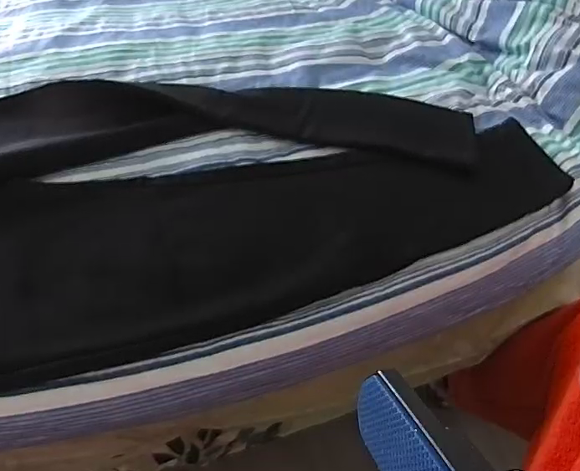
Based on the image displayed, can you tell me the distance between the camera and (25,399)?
0.325m

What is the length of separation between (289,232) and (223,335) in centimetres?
11.8

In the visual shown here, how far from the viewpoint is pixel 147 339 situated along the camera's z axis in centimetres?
37.2

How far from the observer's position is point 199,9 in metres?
0.860

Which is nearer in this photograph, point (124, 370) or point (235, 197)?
point (124, 370)

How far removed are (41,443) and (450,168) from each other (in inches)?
19.23

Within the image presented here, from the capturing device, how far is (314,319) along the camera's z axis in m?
0.421

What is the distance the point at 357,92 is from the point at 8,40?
21.69 inches

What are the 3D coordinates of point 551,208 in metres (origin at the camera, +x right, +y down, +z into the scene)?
(0.316, -0.029, 0.562)

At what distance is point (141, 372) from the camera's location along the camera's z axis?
0.363m

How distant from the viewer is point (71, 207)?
1.471ft

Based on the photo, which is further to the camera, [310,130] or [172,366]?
[310,130]

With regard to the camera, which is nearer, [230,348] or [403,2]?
[230,348]

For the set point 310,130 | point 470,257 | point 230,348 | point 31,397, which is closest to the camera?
point 31,397

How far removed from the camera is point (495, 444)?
849 mm

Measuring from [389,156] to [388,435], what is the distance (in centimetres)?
48.6

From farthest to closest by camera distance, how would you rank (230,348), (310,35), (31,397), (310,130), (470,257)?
(310,35)
(310,130)
(470,257)
(230,348)
(31,397)

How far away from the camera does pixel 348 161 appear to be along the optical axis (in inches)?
21.84

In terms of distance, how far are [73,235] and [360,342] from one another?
0.269 metres

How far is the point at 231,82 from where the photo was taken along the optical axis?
0.672 meters

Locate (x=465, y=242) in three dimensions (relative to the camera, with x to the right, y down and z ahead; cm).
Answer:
(17.7, 0.7, 49.8)

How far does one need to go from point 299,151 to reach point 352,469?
538 mm

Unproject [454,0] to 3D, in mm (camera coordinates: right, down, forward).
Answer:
(338, -428, 881)
